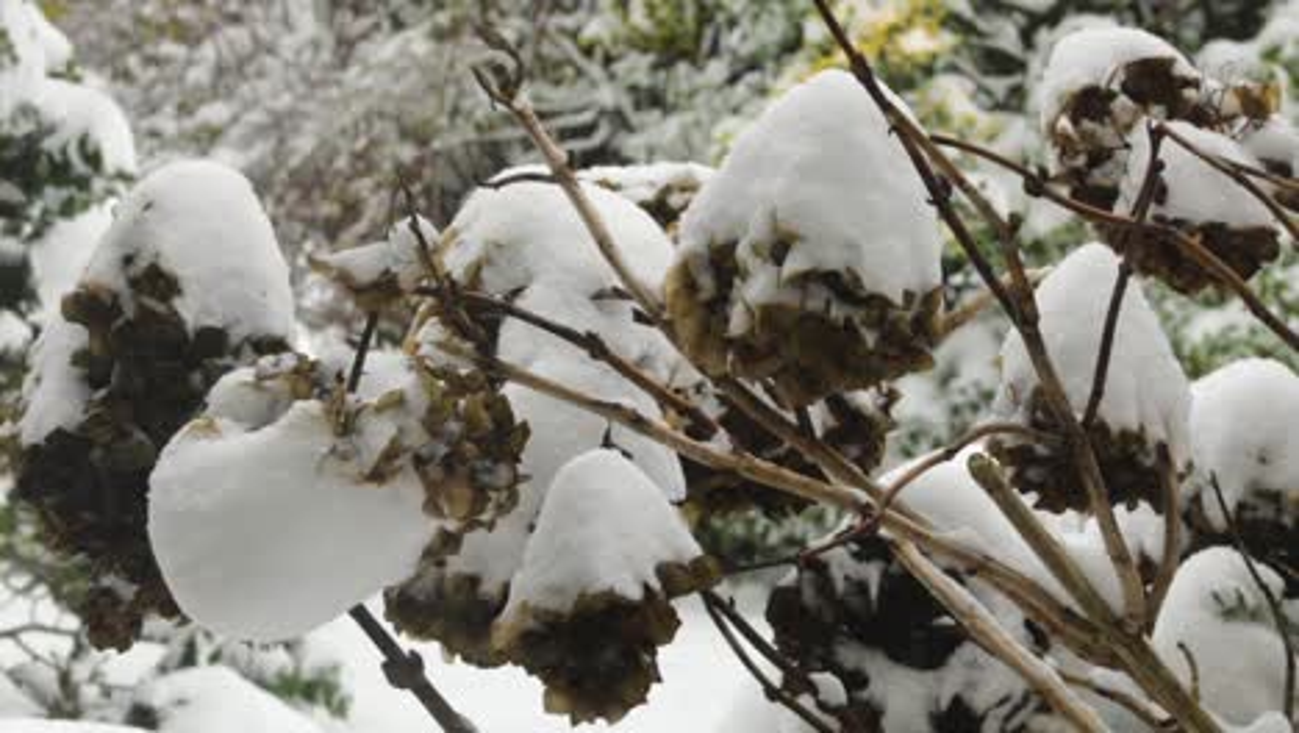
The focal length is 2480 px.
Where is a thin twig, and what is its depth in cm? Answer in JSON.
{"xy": [820, 495], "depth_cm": 113.3}
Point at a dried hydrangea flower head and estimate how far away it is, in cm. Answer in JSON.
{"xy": [142, 373], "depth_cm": 125.9}
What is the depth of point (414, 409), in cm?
111.6
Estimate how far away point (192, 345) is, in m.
1.268
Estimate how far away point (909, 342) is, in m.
1.068
